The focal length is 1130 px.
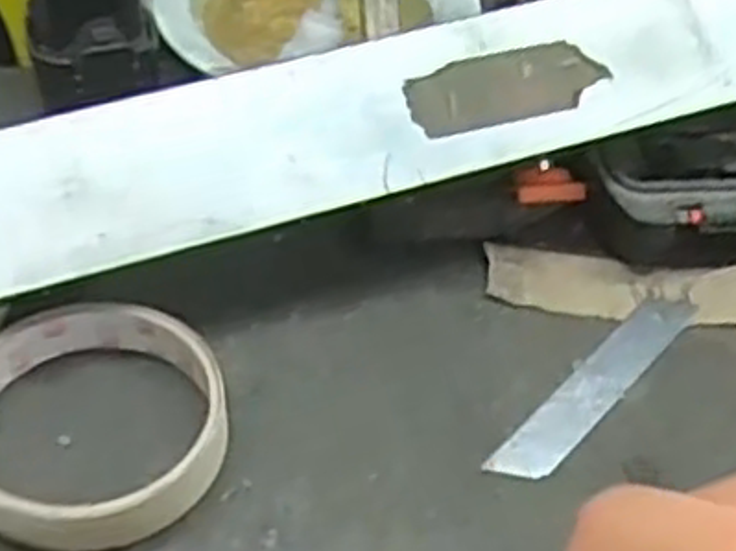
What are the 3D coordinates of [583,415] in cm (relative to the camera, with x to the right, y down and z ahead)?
(7.1, 4.7, 36.9)

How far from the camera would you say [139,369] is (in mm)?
377

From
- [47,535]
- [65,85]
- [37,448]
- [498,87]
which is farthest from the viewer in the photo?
[65,85]

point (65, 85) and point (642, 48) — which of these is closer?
point (642, 48)

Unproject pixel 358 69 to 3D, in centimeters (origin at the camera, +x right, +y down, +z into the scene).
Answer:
(-0.3, -6.7, 37.6)

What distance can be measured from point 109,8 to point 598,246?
0.668ft

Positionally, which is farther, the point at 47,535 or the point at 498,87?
the point at 498,87

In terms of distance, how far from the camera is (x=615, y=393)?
1.232 ft

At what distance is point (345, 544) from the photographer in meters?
0.33

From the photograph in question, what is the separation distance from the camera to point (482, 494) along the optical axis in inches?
13.53

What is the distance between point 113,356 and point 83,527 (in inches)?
3.04

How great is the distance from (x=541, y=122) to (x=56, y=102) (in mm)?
191

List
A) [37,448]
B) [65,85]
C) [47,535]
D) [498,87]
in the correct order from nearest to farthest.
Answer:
[47,535], [37,448], [498,87], [65,85]

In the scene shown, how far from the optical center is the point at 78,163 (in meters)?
0.36

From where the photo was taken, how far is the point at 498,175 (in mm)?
426

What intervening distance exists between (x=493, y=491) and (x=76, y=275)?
14.7cm

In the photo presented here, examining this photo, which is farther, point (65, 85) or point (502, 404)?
point (65, 85)

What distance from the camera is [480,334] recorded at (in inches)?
15.45

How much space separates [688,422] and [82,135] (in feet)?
0.71

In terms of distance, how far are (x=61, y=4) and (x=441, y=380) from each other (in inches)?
7.78

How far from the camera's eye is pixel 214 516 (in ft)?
1.11

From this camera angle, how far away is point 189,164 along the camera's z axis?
0.36 m

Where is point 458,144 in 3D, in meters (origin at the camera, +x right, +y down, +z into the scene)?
(0.030, -0.043, 0.383)
